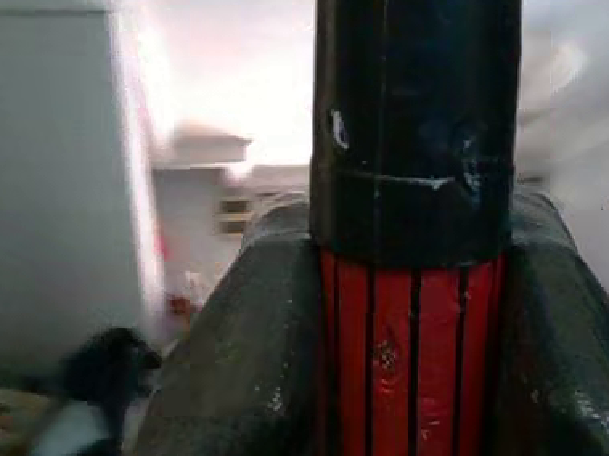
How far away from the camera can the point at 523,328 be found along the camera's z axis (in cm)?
6.4

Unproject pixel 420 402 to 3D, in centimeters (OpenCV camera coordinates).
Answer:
(1.3, 1.9, 7.2)

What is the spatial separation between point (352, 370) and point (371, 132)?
0.027 metres

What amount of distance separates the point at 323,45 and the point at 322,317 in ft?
0.095

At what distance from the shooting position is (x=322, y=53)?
69 mm

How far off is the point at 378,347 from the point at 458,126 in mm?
26

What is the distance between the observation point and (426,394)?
0.072 metres

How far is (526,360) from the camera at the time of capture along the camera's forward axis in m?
0.062

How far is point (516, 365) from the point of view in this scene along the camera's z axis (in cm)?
6.4

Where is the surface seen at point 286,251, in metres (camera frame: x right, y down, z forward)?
(-0.002, 0.002, 0.070)

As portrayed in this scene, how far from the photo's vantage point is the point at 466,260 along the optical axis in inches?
2.68

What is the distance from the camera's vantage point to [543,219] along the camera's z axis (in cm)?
7.5

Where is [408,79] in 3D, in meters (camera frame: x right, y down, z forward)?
(0.010, -0.015, 0.063)

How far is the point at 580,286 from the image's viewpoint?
0.064 m

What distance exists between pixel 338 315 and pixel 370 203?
0.53 inches

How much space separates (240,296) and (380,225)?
0.63 inches

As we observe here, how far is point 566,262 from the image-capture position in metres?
0.067
